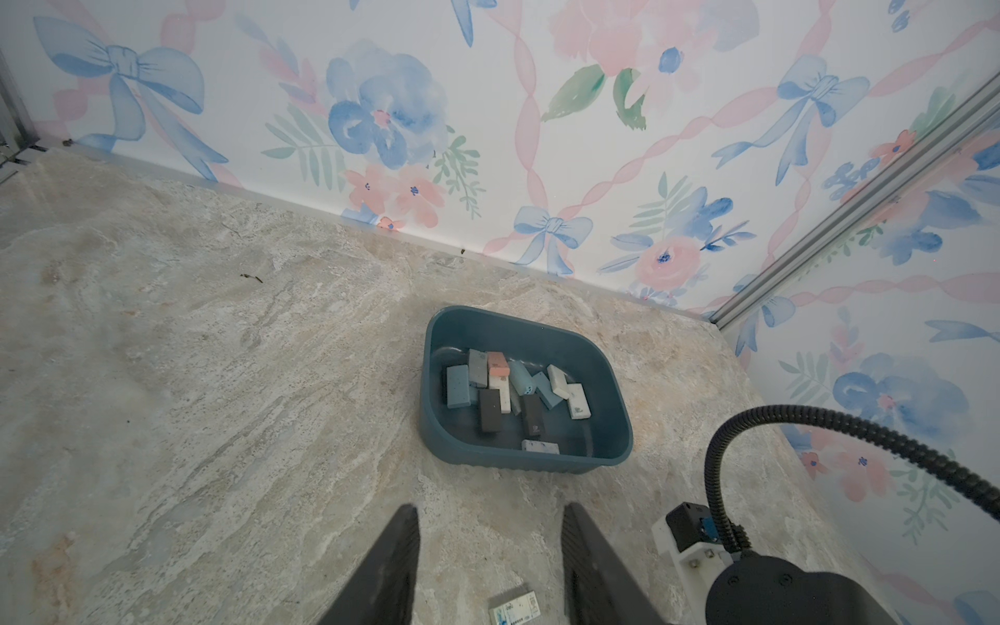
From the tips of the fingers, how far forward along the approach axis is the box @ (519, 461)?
about 18.3cm
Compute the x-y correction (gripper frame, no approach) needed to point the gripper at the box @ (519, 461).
2.6cm right; 18.3cm down
